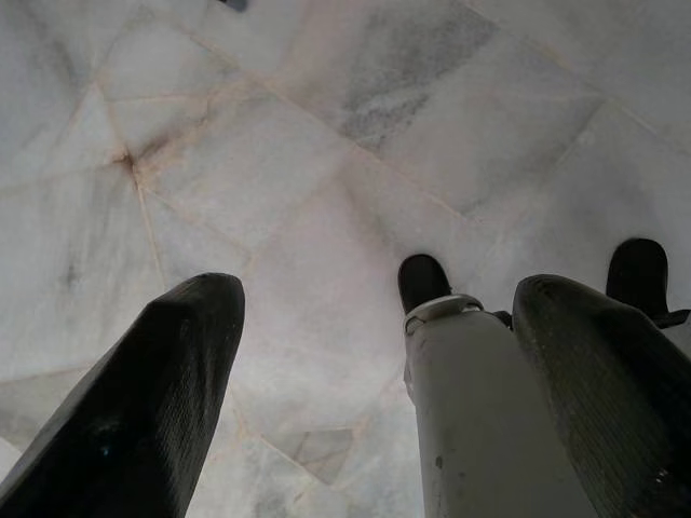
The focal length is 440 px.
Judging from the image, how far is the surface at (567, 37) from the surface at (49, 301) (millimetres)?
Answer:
923 mm
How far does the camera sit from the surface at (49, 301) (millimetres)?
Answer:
747 mm
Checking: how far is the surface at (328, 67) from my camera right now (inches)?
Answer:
26.2 in
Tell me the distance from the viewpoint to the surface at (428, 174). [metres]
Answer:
0.655 m
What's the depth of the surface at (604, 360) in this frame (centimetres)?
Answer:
6.9 cm
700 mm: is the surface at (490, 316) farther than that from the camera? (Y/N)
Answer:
N
